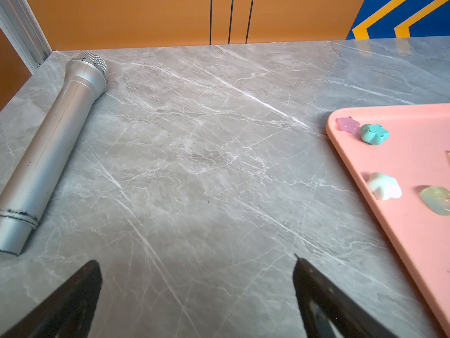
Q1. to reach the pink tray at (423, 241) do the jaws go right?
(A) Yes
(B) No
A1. A

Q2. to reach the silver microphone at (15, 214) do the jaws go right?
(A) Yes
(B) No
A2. B

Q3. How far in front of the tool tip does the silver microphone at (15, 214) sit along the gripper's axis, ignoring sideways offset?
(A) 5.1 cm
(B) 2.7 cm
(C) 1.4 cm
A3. A

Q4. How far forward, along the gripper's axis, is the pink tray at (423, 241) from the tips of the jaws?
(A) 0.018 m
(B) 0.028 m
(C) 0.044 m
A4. C

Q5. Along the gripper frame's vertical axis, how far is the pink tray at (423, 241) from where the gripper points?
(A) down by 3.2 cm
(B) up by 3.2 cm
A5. A

